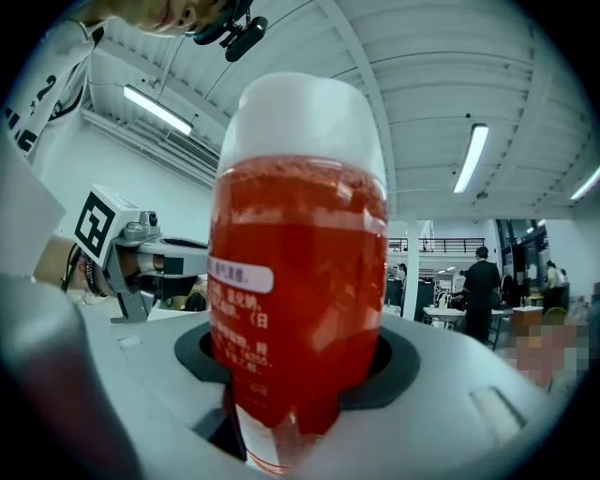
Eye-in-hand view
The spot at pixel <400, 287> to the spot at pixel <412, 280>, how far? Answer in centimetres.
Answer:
36.1 cm
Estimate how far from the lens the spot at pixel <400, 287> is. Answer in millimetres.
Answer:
2404 mm
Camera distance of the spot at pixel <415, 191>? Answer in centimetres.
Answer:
203.1 cm
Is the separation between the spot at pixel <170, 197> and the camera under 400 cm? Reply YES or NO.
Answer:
YES
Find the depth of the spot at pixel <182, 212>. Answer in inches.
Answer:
87.4 in
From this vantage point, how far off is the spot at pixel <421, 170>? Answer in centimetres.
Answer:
156.7 cm
